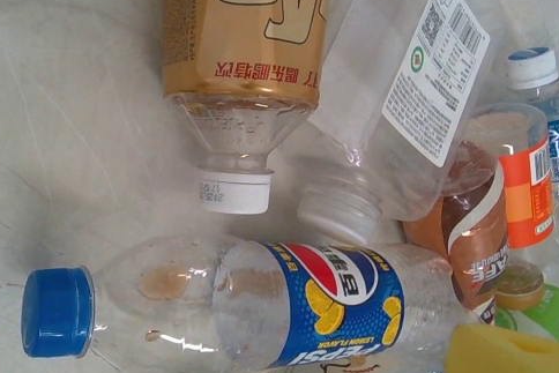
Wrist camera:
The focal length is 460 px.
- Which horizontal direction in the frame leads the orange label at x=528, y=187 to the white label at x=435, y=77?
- left
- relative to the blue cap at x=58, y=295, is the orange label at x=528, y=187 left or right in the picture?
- right
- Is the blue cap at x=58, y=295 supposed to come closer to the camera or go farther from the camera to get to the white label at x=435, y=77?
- farther
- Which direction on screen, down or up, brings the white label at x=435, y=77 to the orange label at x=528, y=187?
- down
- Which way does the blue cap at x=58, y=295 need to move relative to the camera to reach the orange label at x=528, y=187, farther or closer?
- farther
